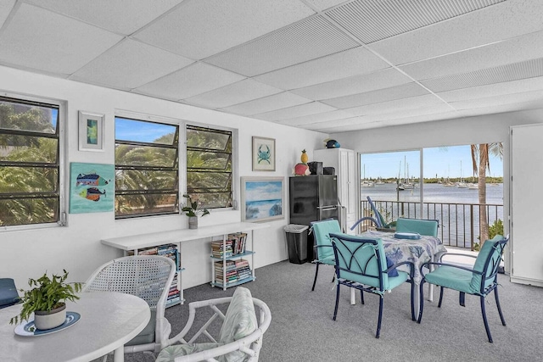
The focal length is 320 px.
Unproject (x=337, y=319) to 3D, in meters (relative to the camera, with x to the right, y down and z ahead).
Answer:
(0.69, 1.45, 3.32)

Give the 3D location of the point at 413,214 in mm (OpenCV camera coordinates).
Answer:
(3023, 722, 6727)

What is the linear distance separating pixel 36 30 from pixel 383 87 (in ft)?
10.5

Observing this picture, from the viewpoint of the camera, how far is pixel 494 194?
7480mm

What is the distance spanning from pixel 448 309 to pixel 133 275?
333cm

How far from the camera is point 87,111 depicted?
11.1 ft

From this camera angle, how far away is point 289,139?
600cm

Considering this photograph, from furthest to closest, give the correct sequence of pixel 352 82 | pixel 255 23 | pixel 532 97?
pixel 532 97 > pixel 352 82 > pixel 255 23

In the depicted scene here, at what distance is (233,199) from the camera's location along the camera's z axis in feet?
16.5

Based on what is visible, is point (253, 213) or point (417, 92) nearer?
point (417, 92)

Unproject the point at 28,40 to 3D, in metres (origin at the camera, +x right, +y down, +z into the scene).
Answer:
(-1.78, -1.03, 2.32)

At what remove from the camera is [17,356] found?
4.22ft

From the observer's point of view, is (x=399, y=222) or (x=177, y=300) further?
(x=399, y=222)

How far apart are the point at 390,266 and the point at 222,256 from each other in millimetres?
2135

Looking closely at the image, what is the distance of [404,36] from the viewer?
2307 mm

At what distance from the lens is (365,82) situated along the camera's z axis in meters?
3.38

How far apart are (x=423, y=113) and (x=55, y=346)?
5.18 m

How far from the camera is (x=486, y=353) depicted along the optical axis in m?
2.64

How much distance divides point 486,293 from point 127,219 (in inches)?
151

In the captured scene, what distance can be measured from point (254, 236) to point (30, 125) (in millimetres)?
3349

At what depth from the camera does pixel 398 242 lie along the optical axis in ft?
11.8

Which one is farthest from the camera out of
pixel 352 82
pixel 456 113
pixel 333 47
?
pixel 456 113

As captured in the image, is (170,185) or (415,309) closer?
(415,309)
